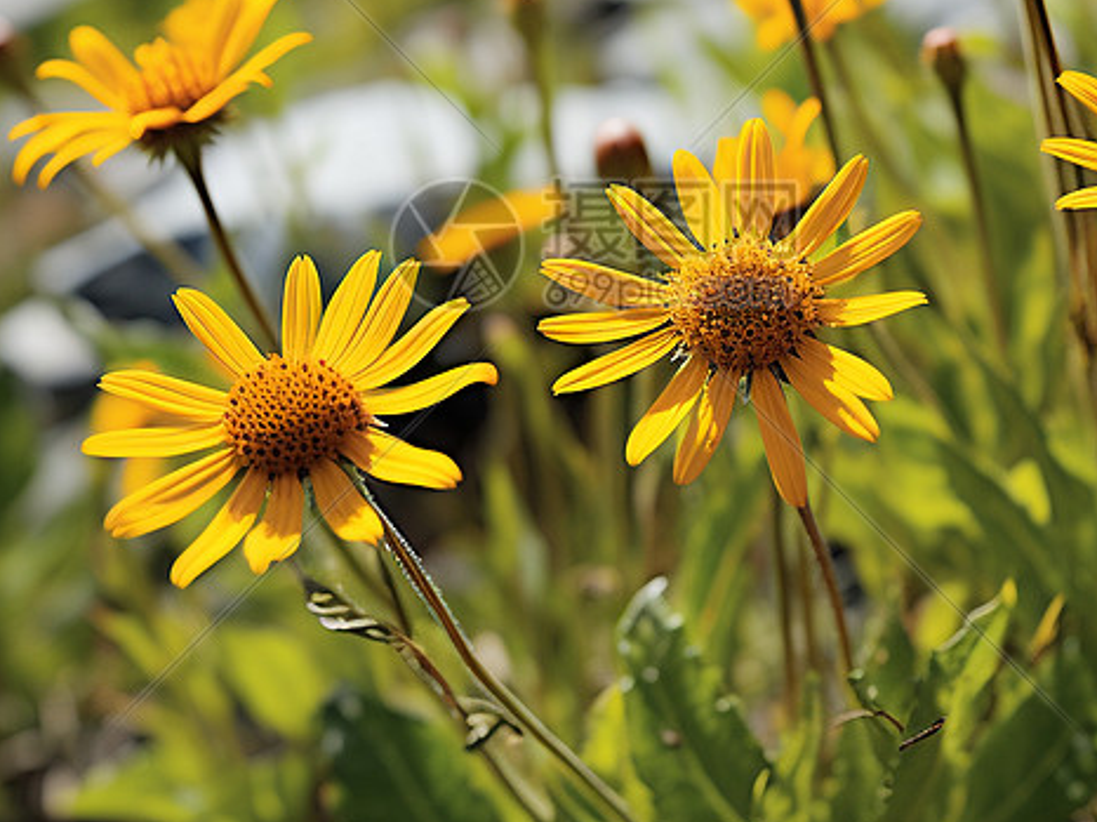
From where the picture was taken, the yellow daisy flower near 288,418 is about 9.2 in away.
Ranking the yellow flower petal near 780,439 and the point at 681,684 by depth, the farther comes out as the point at 681,684.
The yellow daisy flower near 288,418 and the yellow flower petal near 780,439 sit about 2.7 in from each other.
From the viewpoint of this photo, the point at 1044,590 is 11.6 in away.
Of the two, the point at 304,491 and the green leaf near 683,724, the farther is the green leaf near 683,724.
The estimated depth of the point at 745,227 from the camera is 9.7 in.
